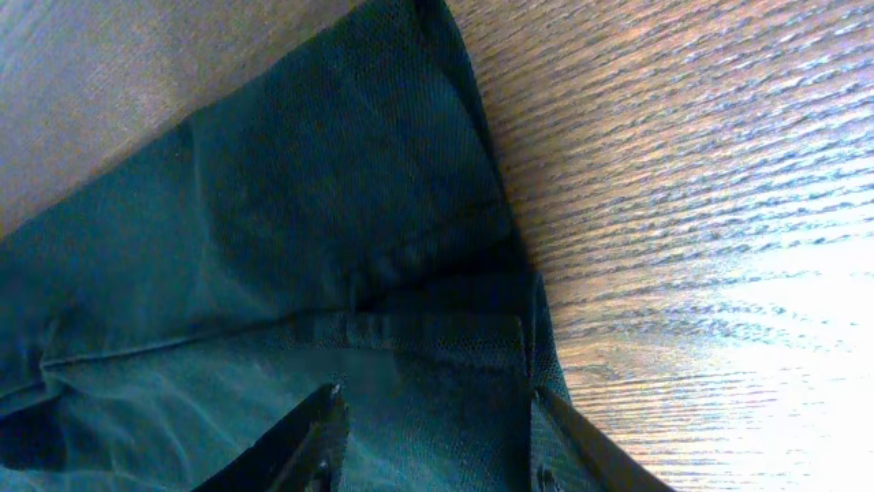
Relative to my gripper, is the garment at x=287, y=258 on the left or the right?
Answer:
Left
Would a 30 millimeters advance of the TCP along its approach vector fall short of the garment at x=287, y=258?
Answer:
Yes
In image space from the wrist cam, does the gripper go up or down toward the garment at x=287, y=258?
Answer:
Up
